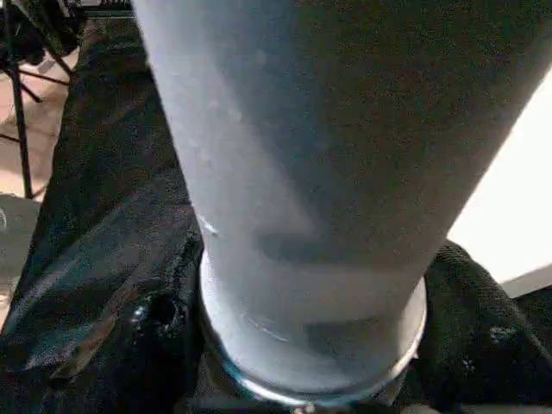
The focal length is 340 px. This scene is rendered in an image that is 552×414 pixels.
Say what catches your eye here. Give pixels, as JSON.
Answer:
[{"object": "leg", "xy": [320, 173]}]

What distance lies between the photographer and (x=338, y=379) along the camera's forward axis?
7.4 cm

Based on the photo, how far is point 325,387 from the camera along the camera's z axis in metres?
0.074
